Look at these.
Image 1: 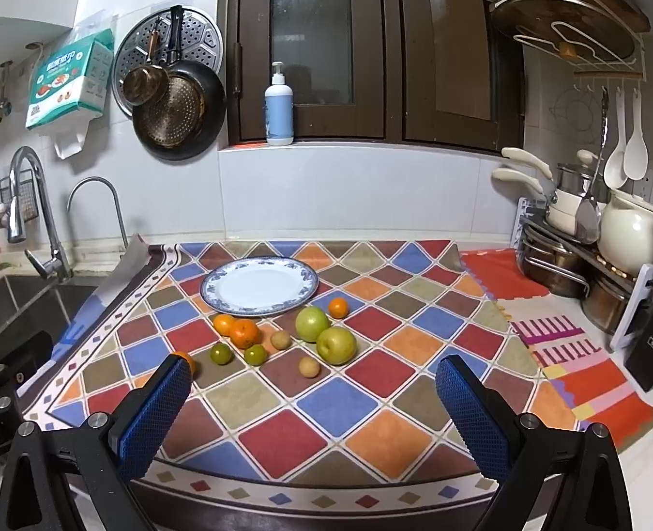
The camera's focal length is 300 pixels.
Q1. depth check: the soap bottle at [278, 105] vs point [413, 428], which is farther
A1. soap bottle at [278, 105]

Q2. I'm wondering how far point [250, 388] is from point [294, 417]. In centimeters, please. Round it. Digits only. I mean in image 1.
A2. 7

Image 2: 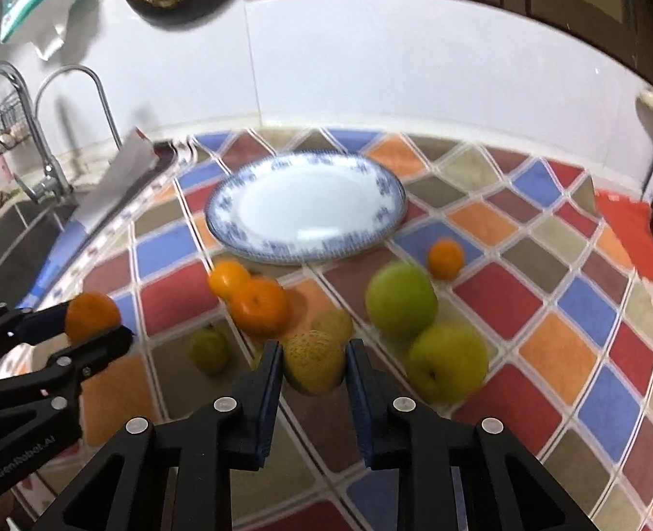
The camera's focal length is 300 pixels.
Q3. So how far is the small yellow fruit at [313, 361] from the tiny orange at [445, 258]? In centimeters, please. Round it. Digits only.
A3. 16

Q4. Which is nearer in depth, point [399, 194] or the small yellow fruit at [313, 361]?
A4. small yellow fruit at [313, 361]

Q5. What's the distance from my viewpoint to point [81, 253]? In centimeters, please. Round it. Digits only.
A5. 29

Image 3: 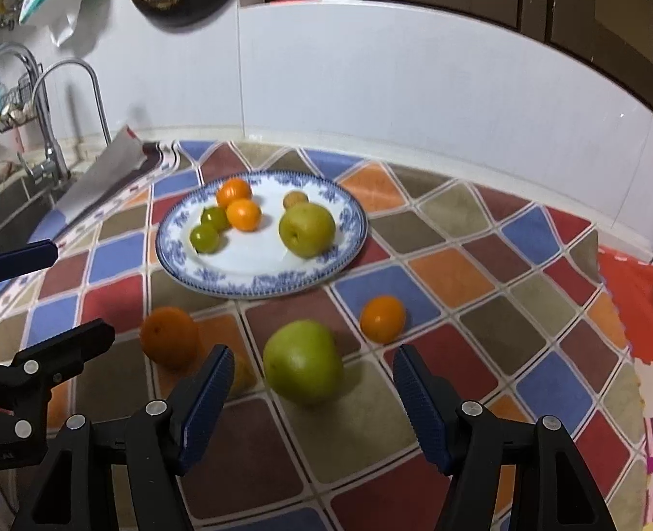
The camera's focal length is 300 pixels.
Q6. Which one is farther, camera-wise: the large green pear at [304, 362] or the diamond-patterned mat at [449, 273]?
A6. diamond-patterned mat

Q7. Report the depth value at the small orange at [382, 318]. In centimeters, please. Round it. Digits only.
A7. 20

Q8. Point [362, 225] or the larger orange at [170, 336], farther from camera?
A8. point [362, 225]

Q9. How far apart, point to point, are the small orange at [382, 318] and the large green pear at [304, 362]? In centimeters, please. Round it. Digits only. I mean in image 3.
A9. 7

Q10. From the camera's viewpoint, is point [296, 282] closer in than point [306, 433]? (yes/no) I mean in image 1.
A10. No.

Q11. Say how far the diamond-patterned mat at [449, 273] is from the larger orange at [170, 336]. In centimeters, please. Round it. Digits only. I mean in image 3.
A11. 24

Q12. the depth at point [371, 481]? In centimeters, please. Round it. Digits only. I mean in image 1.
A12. 22

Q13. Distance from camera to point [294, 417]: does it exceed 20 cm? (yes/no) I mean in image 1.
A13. Yes.

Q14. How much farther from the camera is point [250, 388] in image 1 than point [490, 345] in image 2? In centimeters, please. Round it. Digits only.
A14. 14

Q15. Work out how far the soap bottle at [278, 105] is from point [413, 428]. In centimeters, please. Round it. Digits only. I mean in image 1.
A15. 60

